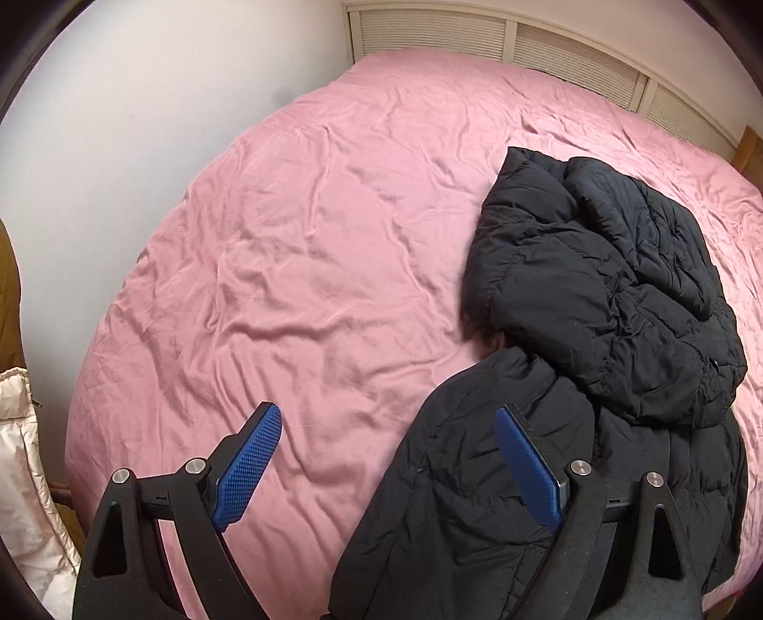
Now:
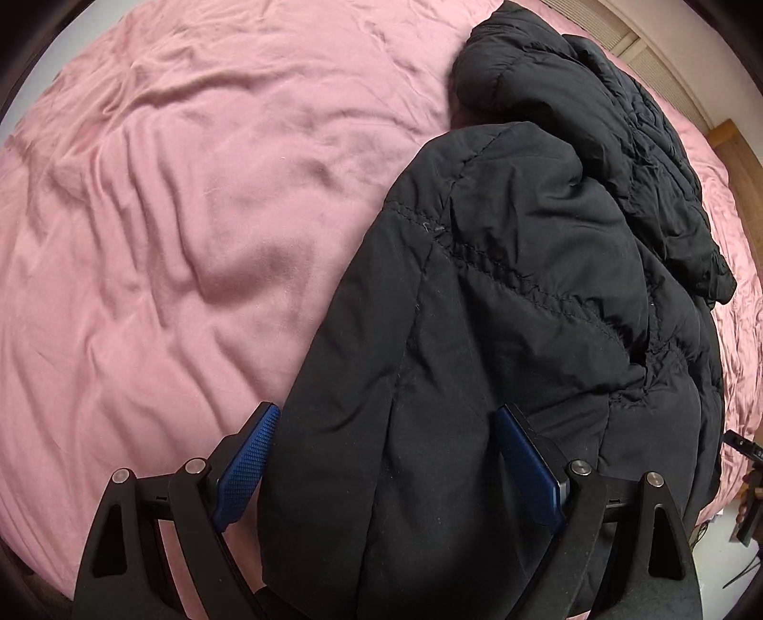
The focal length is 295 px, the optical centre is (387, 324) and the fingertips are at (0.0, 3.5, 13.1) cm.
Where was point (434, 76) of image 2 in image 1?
[449, 288]
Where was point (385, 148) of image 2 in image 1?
[404, 396]
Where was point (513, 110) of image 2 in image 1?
[502, 329]
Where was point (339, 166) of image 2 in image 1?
[377, 413]
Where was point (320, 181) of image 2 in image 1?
[367, 423]
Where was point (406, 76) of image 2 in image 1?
[426, 298]
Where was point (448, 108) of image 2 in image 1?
[460, 321]
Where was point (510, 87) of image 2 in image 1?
[497, 313]
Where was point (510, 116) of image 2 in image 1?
[501, 334]
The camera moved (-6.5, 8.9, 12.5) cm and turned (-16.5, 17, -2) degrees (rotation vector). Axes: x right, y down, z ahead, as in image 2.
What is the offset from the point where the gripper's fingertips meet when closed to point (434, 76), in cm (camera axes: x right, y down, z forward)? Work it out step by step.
In image 1: (449, 288)
Lens distortion: too large to triangulate
Estimated depth ≈ 19.0 cm
Right of the camera ≈ 4.2 cm
Down from the camera ≈ -22.1 cm
From the fingertips = (right, down, depth) − fingertips = (4.2, -22.1, 19.0) − (0.0, 3.5, 13.1) = (4.2, -25.6, 5.9) cm
Between the fingers? no
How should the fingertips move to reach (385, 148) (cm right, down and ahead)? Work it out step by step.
In image 1: (404, 396)
Lens distortion: too large to triangulate
Estimated depth ≈ 15.6 cm
Right of the camera ≈ -0.1 cm
Down from the camera ≈ -10.7 cm
From the fingertips = (right, down, depth) − fingertips = (-0.1, -10.7, 15.6) − (0.0, 3.5, 13.1) = (-0.1, -14.2, 2.5) cm
Between the fingers? no
